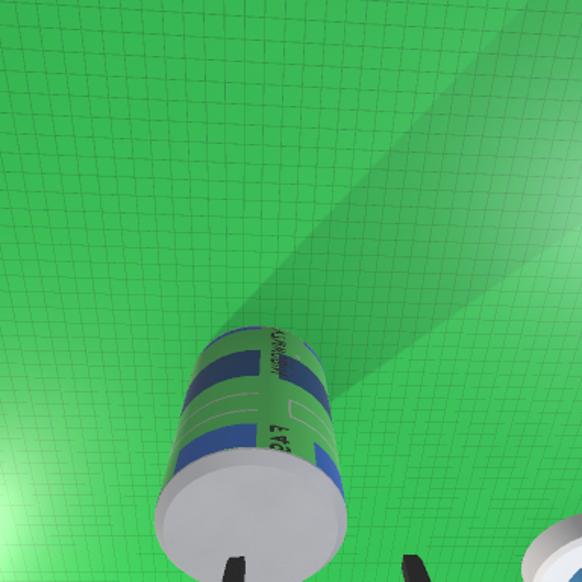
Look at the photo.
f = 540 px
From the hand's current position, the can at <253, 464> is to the left.
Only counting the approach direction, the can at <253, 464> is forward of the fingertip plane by 0.06 m.
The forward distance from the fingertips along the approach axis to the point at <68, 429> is 0.17 m.
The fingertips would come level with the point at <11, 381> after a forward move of 0.17 m.
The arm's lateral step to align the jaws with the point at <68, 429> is 0.13 m left.
